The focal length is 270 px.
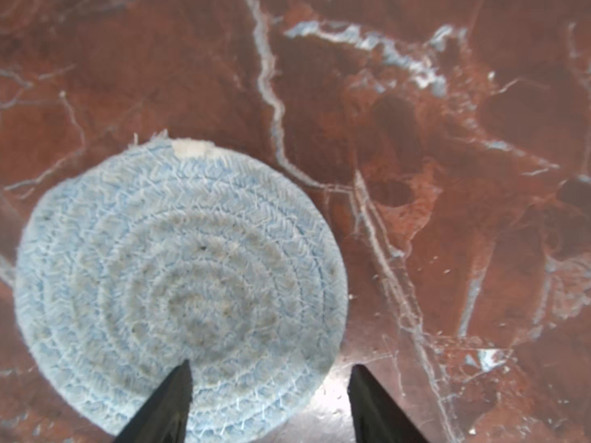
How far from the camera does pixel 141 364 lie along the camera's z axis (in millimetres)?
87

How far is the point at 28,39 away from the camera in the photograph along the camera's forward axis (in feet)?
0.241

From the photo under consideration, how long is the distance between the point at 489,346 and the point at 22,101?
18.4 centimetres

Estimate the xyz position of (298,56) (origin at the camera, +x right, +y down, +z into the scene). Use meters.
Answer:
(0.001, -0.048, 0.086)

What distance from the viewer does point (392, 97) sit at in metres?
0.094

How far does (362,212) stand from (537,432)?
0.415ft

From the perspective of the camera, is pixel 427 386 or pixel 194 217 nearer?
pixel 194 217

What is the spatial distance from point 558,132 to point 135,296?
0.508 ft

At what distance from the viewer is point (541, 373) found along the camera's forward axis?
0.124 meters

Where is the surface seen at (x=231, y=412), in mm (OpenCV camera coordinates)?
(-24, 65, 97)

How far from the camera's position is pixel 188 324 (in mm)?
88

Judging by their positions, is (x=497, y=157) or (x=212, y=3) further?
(x=497, y=157)

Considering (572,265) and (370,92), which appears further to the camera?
(572,265)

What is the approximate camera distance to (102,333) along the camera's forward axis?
0.083 metres

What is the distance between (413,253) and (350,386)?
49mm

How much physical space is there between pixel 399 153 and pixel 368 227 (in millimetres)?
26

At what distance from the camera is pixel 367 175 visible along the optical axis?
9.6cm

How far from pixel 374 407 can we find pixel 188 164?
81mm

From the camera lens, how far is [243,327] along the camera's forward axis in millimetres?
92

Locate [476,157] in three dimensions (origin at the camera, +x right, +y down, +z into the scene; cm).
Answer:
(6.2, -2.1, 10.2)

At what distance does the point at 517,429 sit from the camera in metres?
0.128
